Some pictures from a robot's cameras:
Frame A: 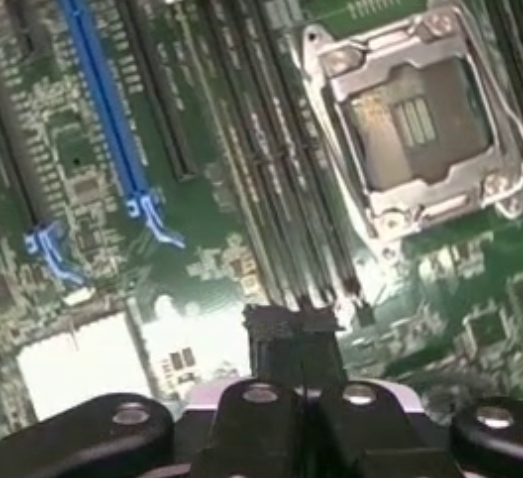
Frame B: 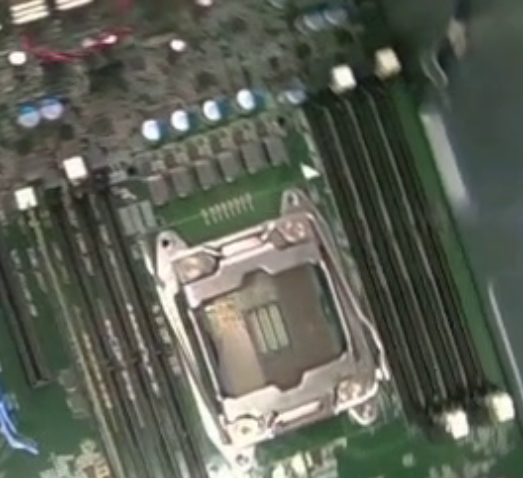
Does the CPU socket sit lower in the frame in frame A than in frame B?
no
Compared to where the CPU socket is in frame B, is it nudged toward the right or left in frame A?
right
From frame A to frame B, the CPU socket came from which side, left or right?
right
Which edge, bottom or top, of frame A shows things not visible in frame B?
bottom
